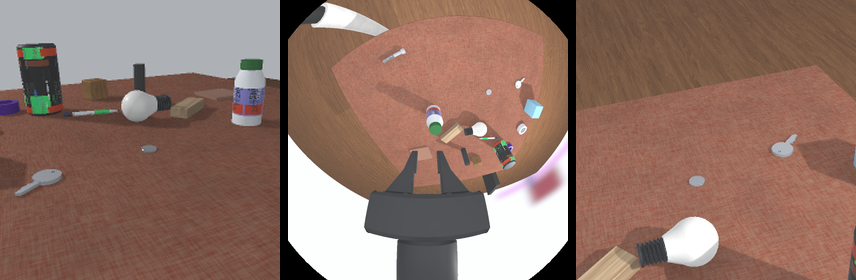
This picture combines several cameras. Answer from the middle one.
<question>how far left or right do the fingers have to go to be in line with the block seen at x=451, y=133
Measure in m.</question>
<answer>Right: 0.082 meters</answer>
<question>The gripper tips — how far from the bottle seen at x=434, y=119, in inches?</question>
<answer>5.4 inches</answer>
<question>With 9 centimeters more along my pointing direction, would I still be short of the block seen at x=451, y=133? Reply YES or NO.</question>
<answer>YES</answer>
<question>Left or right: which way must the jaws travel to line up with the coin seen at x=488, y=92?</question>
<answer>Right</answer>
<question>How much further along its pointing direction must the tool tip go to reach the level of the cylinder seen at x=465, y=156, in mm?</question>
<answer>161 millimeters</answer>
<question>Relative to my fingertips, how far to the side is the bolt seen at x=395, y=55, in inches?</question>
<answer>Left: 3.0 inches</answer>
